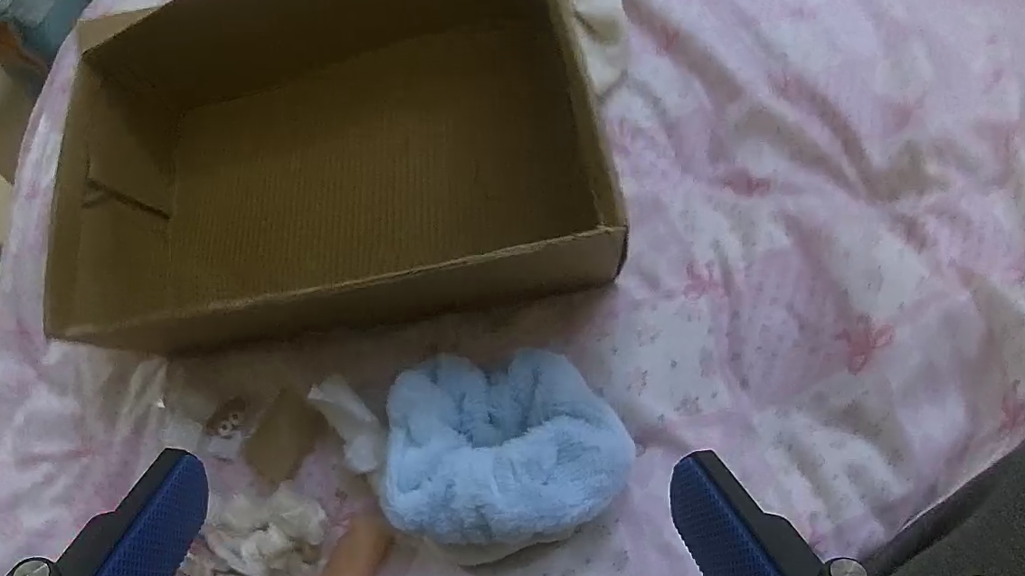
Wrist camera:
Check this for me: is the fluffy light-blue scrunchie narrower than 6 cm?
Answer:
nope
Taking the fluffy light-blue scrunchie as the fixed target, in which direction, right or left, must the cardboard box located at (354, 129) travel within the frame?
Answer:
right
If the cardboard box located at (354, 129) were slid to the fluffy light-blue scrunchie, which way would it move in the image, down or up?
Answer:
down
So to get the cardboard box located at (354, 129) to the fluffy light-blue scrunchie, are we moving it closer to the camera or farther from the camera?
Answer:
closer
